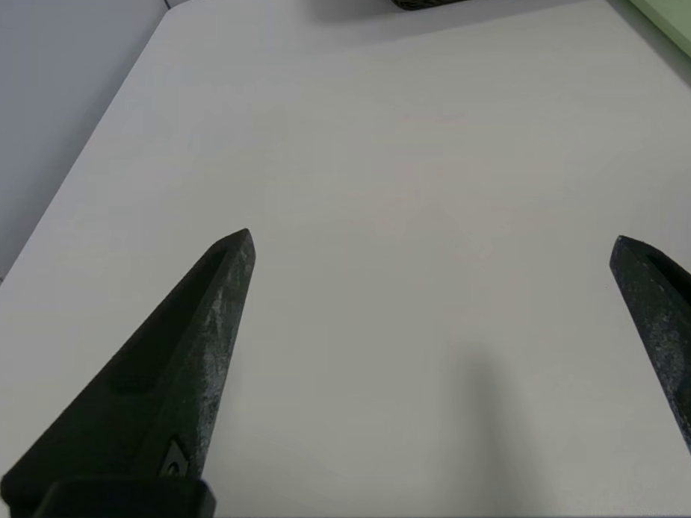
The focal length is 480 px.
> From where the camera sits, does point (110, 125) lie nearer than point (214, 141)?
No
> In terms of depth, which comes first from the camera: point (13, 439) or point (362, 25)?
Point (13, 439)
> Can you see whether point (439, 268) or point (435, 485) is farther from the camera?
Point (439, 268)
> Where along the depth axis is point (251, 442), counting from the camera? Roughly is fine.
19cm
